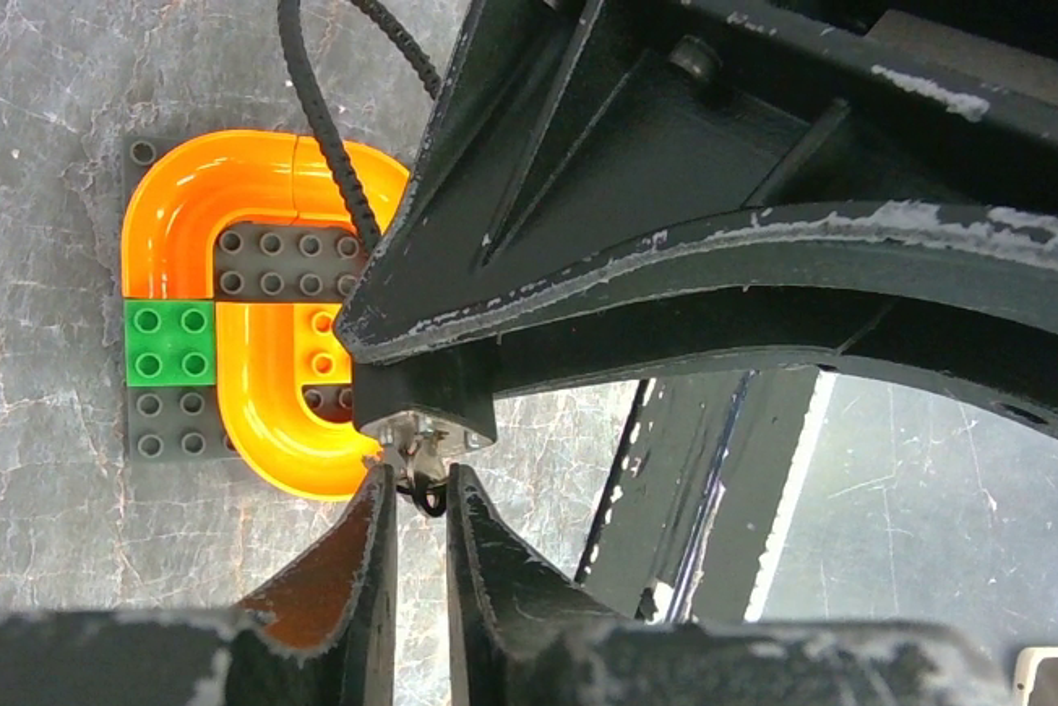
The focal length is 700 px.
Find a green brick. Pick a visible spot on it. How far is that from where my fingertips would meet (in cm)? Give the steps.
Where the fingertips would meet: at (422, 479), depth: about 14.9 cm
Green brick: at (169, 325), depth: about 25.4 cm
Ahead = object depth - fingertip depth = 25.4 - 14.9 = 10.5 cm
Right of the fingertips: about -9.3 cm
Down from the fingertips: about -4.3 cm
Total distance = sqrt(ahead^2 + right^2 + down^2) = sqrt(10.5^2 + (-9.3)^2 + (-4.3)^2) = 14.7 cm
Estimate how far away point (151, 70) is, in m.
0.275
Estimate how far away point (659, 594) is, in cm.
38.3
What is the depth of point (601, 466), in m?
0.365
